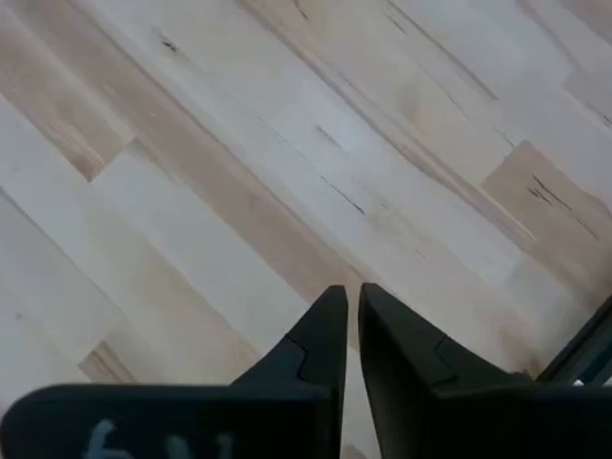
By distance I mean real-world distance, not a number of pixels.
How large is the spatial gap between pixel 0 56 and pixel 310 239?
24.8 cm

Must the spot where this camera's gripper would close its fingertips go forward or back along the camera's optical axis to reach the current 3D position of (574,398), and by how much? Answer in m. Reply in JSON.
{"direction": "back", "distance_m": 0.074}

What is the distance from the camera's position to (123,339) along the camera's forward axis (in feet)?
0.872

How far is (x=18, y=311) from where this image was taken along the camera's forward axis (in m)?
0.270

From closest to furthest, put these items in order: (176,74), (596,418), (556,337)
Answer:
(596,418) → (556,337) → (176,74)

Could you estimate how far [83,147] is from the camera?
27.8 centimetres

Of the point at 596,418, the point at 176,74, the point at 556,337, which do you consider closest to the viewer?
the point at 596,418

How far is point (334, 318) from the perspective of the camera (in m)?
0.082

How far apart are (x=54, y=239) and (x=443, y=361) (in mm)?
281

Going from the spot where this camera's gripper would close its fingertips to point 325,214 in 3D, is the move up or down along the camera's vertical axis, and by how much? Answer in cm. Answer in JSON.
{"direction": "up", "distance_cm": 2.9}

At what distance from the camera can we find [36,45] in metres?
0.286

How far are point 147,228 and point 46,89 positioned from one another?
0.394 feet

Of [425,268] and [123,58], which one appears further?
[123,58]

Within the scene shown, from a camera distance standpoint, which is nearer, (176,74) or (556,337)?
(556,337)

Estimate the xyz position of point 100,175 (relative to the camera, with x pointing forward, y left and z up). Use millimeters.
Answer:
(276, 137, 36)

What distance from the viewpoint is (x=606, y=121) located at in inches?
10.48

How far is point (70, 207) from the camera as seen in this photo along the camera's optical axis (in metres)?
0.275

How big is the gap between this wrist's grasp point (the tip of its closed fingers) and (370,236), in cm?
16.0

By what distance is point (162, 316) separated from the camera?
0.873ft

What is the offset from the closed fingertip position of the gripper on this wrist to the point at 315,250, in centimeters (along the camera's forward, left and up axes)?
(15.7, 0.6, 0.6)

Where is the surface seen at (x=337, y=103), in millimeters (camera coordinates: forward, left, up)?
(274, -21, 83)

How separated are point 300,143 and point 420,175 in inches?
3.18

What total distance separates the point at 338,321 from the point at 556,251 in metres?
0.236

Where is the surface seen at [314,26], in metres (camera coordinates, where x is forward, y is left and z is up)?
(0.280, -0.006, 0.137)

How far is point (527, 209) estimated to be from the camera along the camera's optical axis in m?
0.263

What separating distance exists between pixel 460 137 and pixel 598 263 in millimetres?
118
